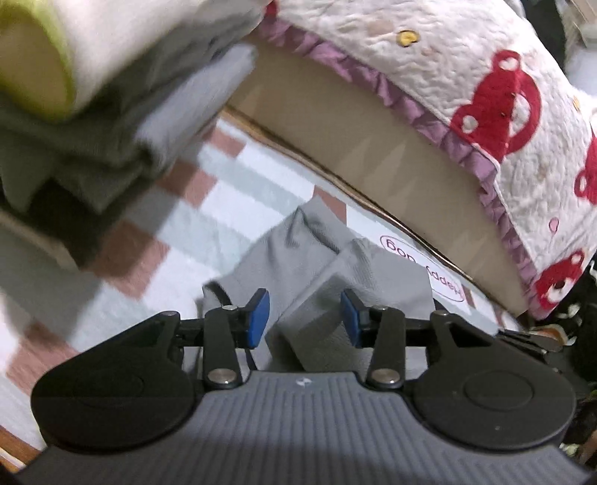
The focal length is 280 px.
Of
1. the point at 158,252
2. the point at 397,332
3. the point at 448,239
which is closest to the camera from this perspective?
the point at 397,332

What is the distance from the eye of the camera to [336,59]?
17.81 inches

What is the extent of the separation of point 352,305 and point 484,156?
473mm

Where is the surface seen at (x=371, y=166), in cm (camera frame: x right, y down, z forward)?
(13.4, -13.9, 52.1)

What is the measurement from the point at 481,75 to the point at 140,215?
59.6cm

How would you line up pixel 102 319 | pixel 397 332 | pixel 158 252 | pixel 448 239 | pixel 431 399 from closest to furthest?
pixel 431 399 → pixel 397 332 → pixel 102 319 → pixel 158 252 → pixel 448 239

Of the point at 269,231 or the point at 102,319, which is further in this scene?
the point at 269,231

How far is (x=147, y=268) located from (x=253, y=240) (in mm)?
124

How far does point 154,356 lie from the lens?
0.063 m

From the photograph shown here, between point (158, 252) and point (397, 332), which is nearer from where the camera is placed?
point (397, 332)

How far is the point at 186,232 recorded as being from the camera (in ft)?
0.867

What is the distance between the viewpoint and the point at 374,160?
20.20 inches

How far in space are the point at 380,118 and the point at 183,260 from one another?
1.398ft

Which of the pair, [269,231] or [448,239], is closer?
[269,231]

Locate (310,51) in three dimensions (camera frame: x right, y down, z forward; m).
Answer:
(0.016, -0.371, 0.462)

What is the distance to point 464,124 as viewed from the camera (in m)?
0.422

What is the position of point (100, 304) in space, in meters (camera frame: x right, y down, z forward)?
(-0.158, 0.052, 0.169)

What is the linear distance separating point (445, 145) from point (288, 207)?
1.026 ft

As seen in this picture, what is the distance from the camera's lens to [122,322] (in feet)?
0.569

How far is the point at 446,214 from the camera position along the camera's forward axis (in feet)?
1.620

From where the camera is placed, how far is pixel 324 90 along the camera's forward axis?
49.4cm

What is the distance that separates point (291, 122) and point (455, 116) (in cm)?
32.8

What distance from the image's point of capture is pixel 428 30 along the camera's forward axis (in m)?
0.381
